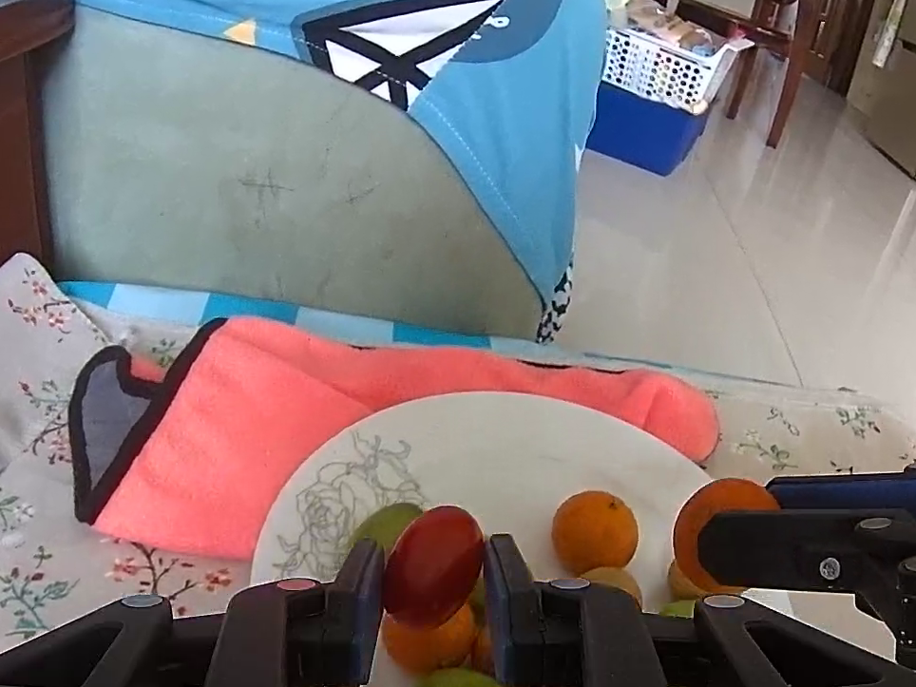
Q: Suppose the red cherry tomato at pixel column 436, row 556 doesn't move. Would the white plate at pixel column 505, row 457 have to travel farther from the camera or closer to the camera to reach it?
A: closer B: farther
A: A
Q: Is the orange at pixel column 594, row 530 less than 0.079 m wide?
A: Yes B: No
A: A
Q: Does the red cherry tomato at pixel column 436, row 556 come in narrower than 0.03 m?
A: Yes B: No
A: A
